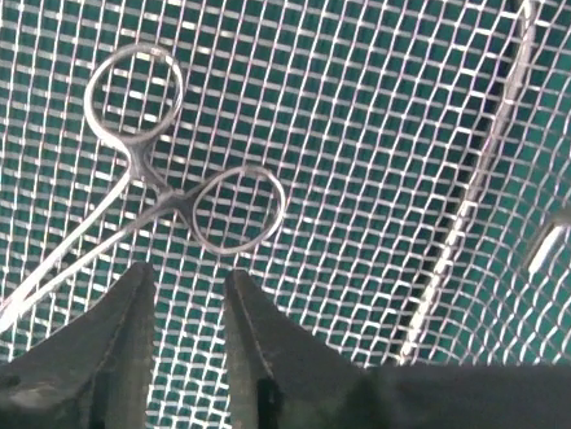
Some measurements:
Is the camera closer to point <128, 115> than to point <262, 320>?
A. Yes B. No
B
Is the camera closer to point <222, 82> than to point <434, 220>?
A. No B. Yes
B
What is the depth value of point <16, 145>?
A. 0.164 meters B. 0.306 meters C. 0.088 meters
A
From this vantage point, how far off is point <88, 68>?
A. 0.161 meters B. 0.335 meters
A
How much distance lies between point <124, 176> and point <128, 115>, point to point?
A. 0.036 meters B. 0.124 meters C. 0.020 meters D. 0.067 meters
C
What's the camera depth reading for point <124, 176>?
A. 0.375 meters B. 0.175 meters
B
What is the direct line distance between point <262, 320> and point <88, 68>?
A. 0.100 meters B. 0.049 meters
A
